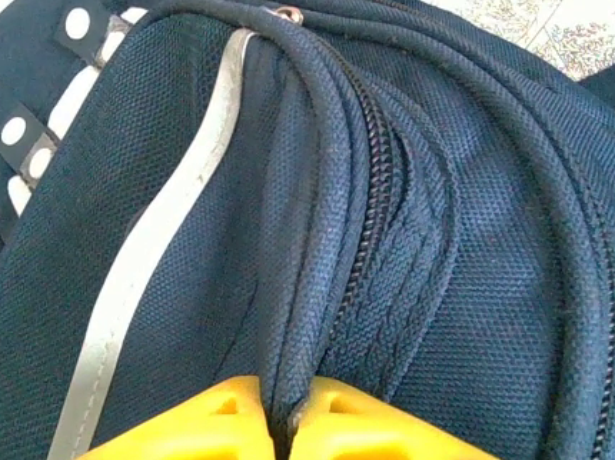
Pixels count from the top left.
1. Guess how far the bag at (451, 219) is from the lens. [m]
0.102 meters
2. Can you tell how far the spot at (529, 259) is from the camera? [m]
0.100 meters
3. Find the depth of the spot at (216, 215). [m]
0.121 meters
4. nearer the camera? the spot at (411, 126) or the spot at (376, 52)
the spot at (411, 126)
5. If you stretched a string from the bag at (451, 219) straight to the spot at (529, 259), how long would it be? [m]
0.015 meters
